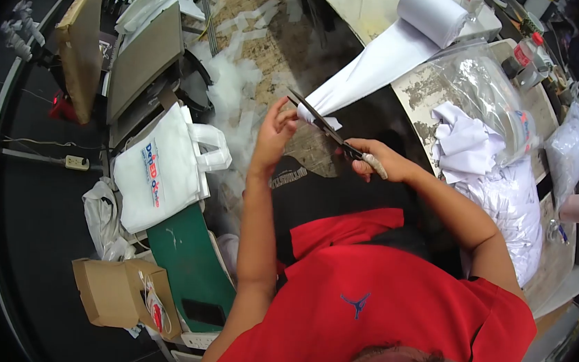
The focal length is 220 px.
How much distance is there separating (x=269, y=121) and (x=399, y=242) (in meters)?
0.390

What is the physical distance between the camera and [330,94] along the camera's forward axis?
1.237 ft

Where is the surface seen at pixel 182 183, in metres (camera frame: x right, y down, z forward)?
(-0.292, 0.011, 0.532)

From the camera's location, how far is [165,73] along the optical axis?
0.658 metres

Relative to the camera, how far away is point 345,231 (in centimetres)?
46.9

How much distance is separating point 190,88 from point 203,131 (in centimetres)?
127.9

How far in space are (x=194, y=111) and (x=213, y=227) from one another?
80.7cm

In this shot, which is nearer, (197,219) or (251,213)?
(251,213)

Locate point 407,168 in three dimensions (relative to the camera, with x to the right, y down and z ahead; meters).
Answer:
(0.206, -0.020, 0.332)

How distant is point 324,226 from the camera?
0.497m

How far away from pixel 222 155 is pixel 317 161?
71.2 centimetres

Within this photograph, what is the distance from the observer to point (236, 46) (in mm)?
1492

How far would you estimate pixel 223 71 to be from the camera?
149.1 centimetres

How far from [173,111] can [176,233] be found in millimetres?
373

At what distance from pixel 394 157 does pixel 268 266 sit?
30.0 centimetres

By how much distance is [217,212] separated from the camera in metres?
1.414

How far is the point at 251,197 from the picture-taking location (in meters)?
0.400

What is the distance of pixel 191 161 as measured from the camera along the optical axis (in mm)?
534

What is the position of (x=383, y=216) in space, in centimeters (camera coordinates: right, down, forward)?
(22.1, 8.6, 46.8)
